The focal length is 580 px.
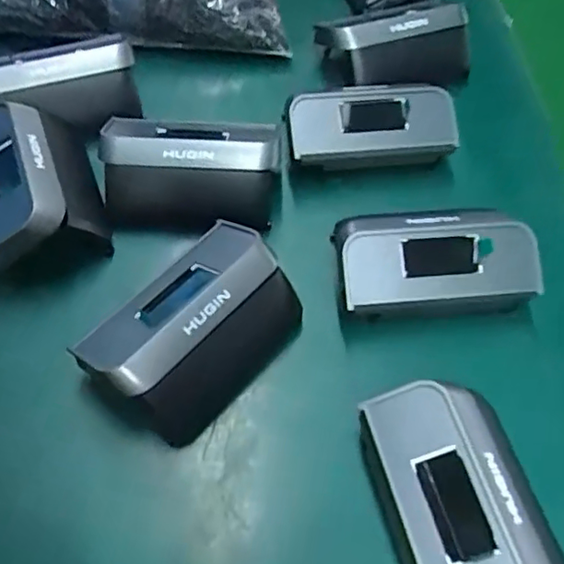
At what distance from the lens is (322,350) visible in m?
0.226

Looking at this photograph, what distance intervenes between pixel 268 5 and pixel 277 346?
187mm

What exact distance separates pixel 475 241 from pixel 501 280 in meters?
0.017

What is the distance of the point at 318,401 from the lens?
21.1 centimetres

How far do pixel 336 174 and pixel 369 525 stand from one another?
147 mm

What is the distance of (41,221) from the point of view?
0.212m

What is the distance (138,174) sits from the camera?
0.236 metres

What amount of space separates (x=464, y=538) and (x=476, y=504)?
0.033ft

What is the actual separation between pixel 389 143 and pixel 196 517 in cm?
17.1

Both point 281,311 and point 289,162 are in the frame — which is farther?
point 289,162

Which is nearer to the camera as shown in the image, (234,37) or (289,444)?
(289,444)

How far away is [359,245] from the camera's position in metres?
0.215

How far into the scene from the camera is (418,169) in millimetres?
265

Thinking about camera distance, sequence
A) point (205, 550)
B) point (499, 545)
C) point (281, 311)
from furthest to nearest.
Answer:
point (281, 311) → point (205, 550) → point (499, 545)

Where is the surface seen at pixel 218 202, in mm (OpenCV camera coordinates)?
(-26, -33, 244)

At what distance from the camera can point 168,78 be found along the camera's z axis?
0.317 meters

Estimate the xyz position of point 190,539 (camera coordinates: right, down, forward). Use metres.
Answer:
(-0.029, 0.082, 0.185)

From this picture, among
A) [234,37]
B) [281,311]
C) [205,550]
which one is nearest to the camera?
[205,550]

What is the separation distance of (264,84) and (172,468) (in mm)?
212

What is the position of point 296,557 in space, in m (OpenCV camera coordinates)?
(0.004, 0.086, 0.181)

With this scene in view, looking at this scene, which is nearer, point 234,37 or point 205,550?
point 205,550

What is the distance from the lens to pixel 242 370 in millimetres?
212

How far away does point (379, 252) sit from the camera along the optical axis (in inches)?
8.49
